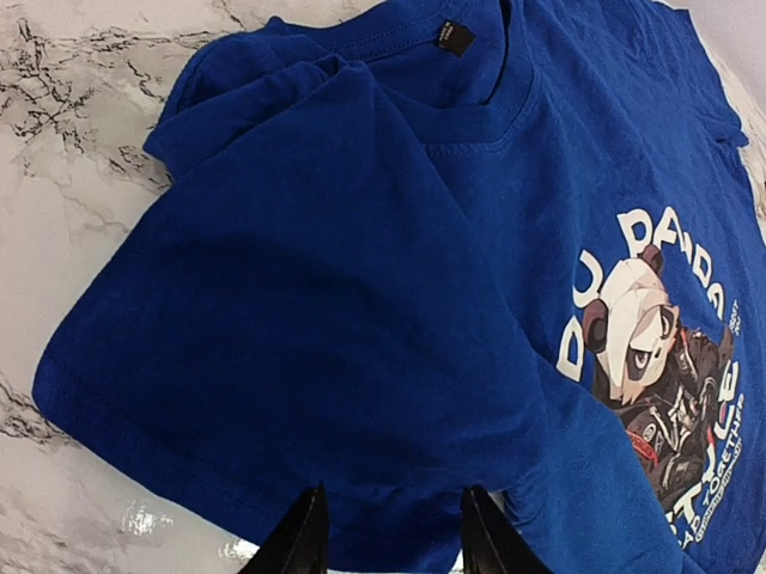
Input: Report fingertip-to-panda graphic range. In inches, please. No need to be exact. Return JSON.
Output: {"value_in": 7}
